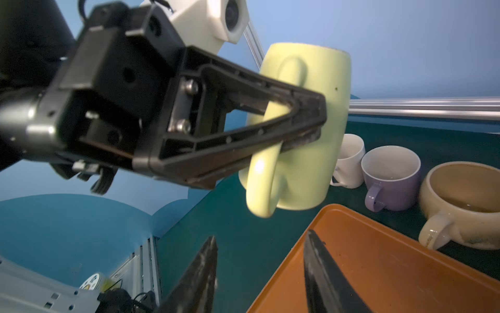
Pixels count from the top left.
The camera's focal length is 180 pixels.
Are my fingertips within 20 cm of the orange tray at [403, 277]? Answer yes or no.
no
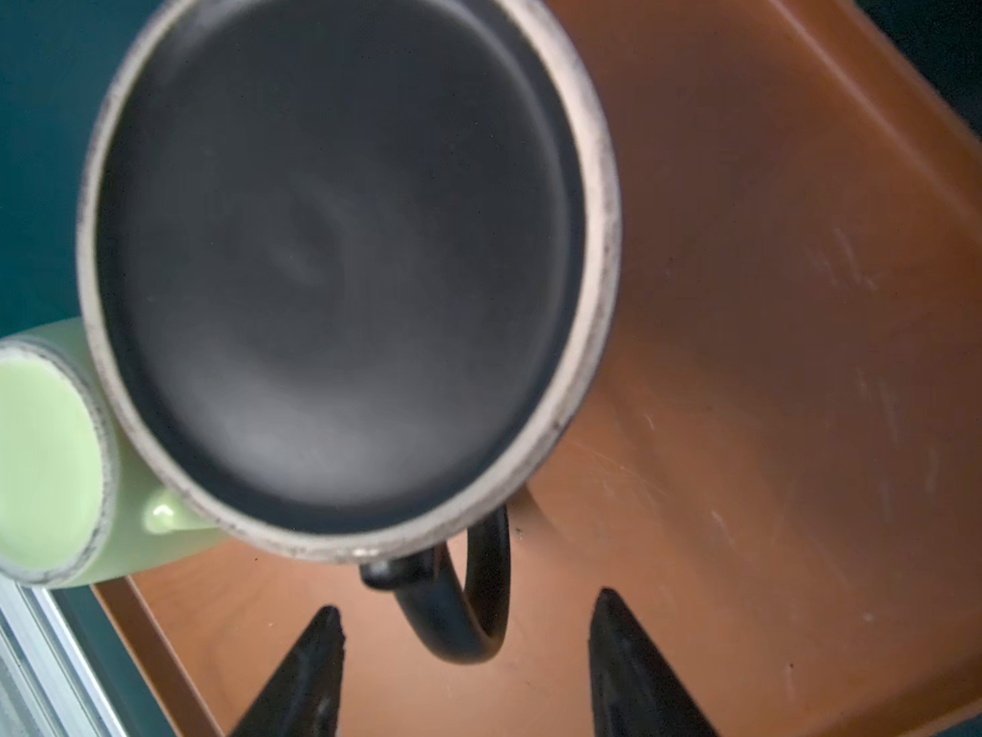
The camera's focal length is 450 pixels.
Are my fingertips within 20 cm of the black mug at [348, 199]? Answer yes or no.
yes
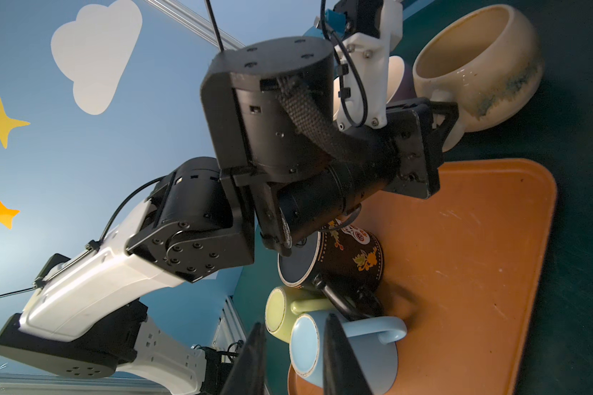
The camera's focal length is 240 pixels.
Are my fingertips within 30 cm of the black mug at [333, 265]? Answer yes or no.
yes
